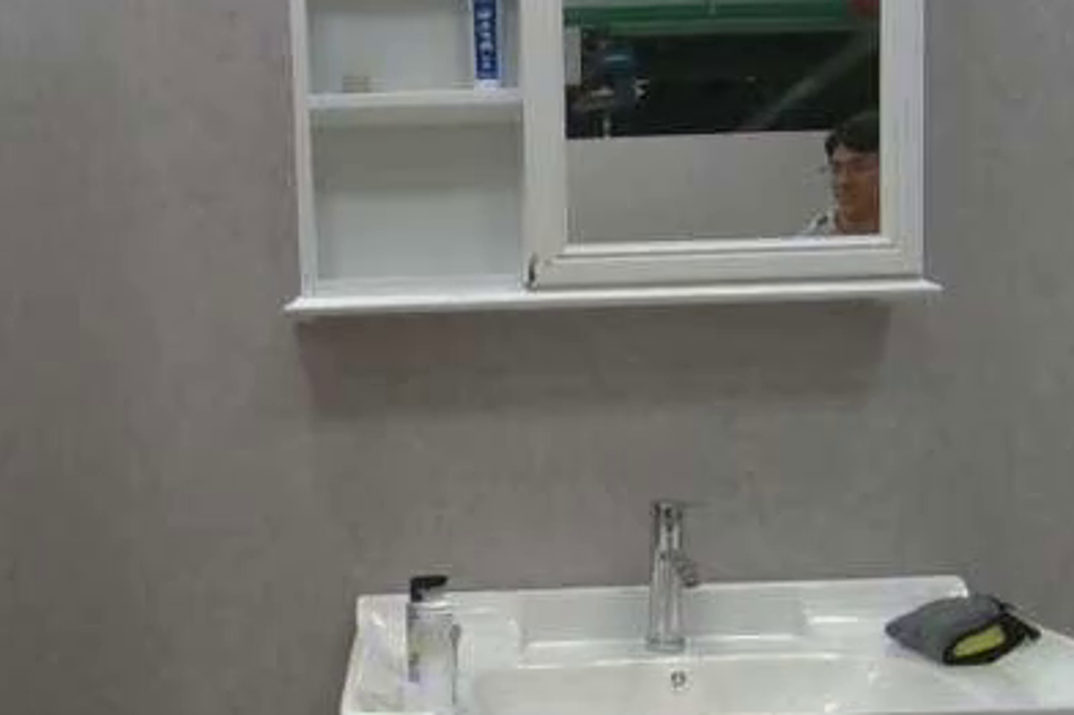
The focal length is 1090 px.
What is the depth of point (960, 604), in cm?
129.1
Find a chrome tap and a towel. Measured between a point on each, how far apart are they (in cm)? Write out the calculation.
Chrome tap: at (675, 571), depth ≈ 134.4 cm
Towel: at (960, 631), depth ≈ 123.1 cm
Offset across the image ≈ 30.5 cm
Depth offset = 134.4 - 123.1 = 11.3 cm
Straight-line distance = sqrt(offset across the image^2 + depth offset^2) = sqrt(30.5^2 + 11.3^2) = 32.5 cm
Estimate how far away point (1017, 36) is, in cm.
136.4
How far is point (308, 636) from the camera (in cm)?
145.1
